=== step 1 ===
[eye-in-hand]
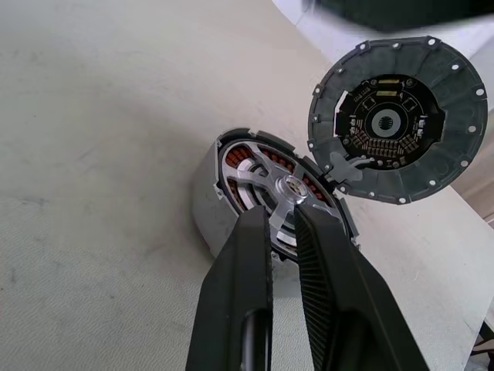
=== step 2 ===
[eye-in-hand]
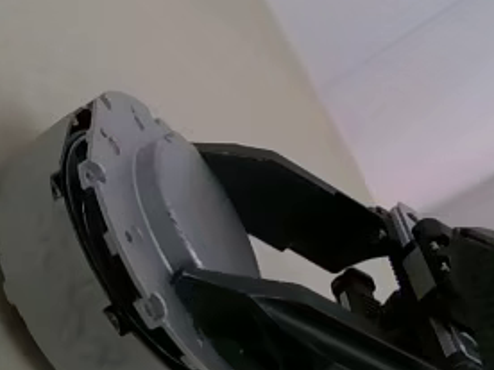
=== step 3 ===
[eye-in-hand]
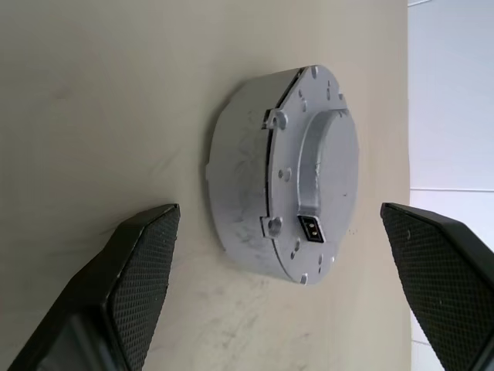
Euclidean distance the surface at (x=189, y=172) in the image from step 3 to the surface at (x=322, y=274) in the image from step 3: 76 mm.
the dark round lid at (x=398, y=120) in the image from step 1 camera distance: 172 mm.
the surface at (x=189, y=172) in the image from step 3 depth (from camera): 111 mm.
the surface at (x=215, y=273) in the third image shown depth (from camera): 123 mm.
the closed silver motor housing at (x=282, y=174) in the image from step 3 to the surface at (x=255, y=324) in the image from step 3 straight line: 82 mm.
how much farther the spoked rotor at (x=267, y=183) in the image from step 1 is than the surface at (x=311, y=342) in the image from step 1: 95 mm.
